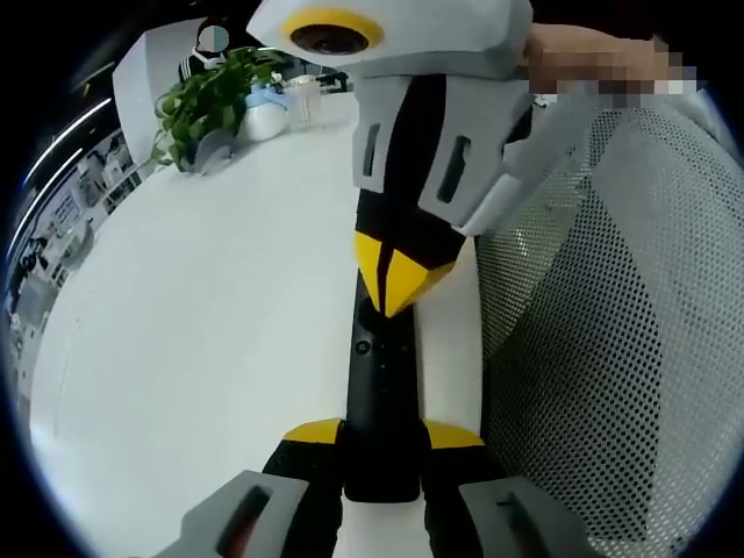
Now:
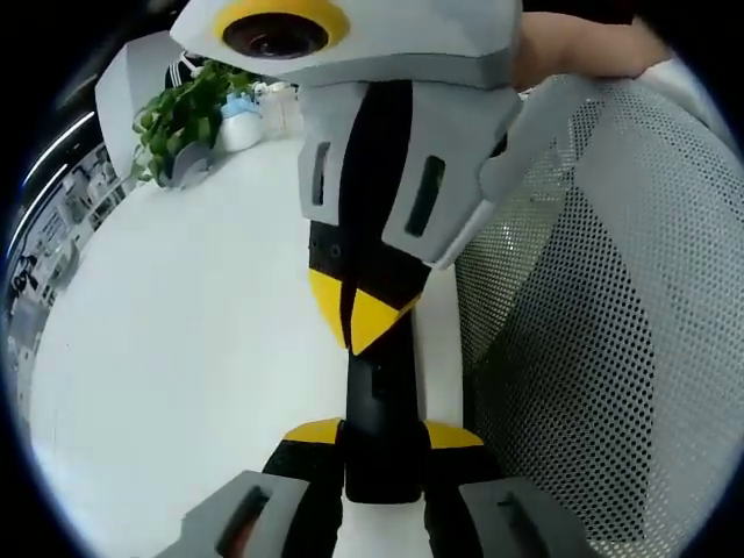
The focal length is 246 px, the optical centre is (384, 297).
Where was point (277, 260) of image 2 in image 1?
[302, 246]
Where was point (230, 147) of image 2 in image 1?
[254, 136]
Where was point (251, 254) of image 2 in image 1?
[276, 238]
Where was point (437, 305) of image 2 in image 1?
[459, 296]
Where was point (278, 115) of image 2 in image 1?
[302, 108]
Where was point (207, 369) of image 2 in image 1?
[226, 347]
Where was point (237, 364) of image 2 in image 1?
[258, 343]
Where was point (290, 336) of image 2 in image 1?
[313, 318]
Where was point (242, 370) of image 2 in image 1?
[263, 349]
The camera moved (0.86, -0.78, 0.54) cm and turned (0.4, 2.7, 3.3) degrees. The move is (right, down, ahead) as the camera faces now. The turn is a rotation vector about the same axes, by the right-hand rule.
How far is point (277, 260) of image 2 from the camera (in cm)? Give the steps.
Same point in image 1: (302, 246)
Lens distortion: too large to triangulate
Depth: about 20.0 cm
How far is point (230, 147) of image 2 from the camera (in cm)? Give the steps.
Same point in image 1: (254, 136)
Lens distortion: too large to triangulate
Depth: about 41.7 cm
